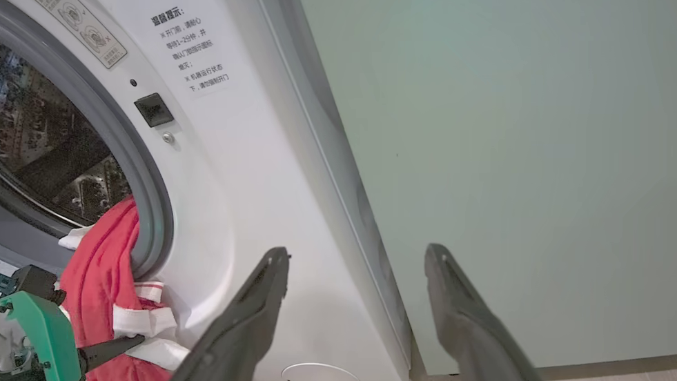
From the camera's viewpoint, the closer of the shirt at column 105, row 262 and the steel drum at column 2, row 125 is the shirt.
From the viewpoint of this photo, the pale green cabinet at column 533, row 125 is 21.9 centimeters away.
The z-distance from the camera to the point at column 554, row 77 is 20.1 centimeters.
